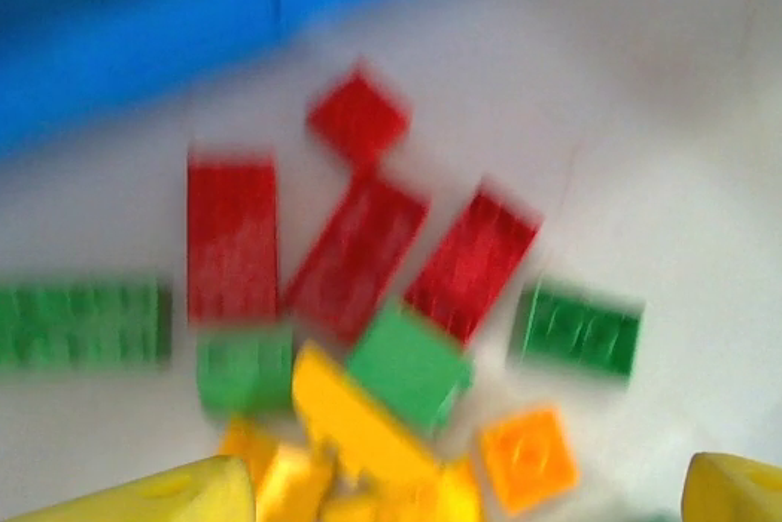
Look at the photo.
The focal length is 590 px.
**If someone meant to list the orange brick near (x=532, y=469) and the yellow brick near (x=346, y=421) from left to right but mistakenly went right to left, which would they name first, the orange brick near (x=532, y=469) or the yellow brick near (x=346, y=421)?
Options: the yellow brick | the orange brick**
the orange brick

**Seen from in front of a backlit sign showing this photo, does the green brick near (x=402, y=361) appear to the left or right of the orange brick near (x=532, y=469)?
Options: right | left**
left

